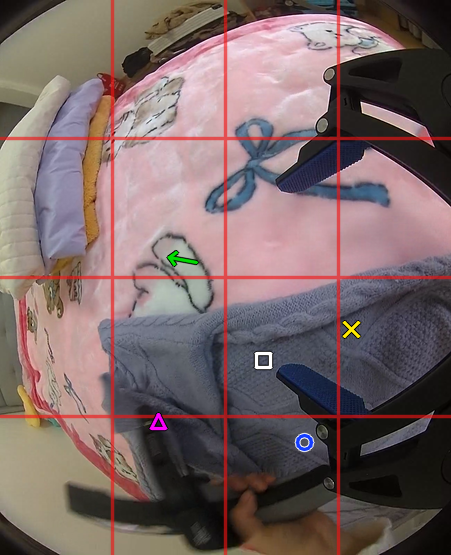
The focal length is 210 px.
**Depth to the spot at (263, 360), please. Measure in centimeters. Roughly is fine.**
17 centimeters

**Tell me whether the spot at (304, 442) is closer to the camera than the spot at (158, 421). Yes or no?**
Yes

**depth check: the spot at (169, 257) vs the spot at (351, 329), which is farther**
The spot at (169, 257)

